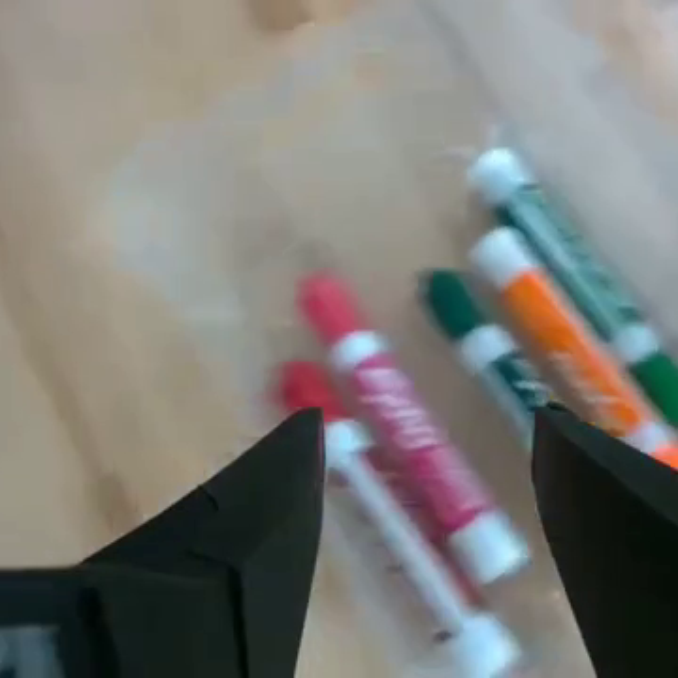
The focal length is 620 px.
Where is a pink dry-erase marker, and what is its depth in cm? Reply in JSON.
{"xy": [486, 545], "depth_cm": 19.3}
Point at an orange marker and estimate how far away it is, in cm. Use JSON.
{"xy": [554, 328], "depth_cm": 20.8}
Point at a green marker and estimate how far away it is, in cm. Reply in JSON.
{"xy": [500, 177], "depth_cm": 24.2}
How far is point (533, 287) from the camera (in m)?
0.21
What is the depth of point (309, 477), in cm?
8.6
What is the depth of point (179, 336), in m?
0.24
